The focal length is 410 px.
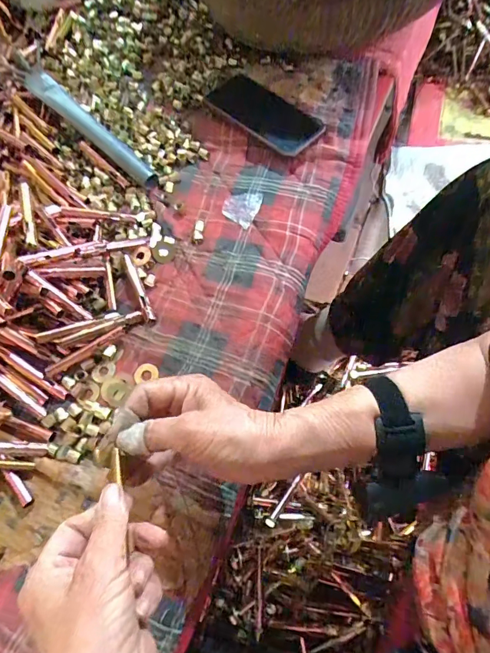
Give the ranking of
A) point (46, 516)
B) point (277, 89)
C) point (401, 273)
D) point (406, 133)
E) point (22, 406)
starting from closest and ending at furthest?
point (46, 516) < point (22, 406) < point (401, 273) < point (277, 89) < point (406, 133)

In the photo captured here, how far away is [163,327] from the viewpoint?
0.440 meters

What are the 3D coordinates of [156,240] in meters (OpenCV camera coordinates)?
(-0.103, -0.100, 0.483)

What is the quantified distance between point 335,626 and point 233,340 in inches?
13.65

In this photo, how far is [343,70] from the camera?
1.848 ft

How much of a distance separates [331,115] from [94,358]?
0.424 meters

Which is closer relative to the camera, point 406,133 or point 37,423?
point 37,423

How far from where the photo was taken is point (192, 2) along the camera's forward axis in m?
0.643

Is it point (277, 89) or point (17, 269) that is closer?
point (17, 269)

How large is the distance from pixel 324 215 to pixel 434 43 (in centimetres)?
138.0

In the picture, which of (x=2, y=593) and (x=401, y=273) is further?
(x=401, y=273)

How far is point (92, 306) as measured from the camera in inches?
17.94

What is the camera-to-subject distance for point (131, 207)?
513 mm

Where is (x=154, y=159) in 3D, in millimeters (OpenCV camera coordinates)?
(-117, -216, 534)

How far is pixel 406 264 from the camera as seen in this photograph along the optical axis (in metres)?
0.473

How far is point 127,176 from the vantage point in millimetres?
517

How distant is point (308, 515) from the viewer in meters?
0.547

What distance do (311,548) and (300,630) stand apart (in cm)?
8.4

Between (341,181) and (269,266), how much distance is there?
152 mm

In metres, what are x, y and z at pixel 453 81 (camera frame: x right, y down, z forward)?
(0.692, -0.815, 1.377)

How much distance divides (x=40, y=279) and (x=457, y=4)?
1722 millimetres

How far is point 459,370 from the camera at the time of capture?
319mm

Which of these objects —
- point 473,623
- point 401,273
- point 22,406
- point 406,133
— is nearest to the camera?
point 473,623
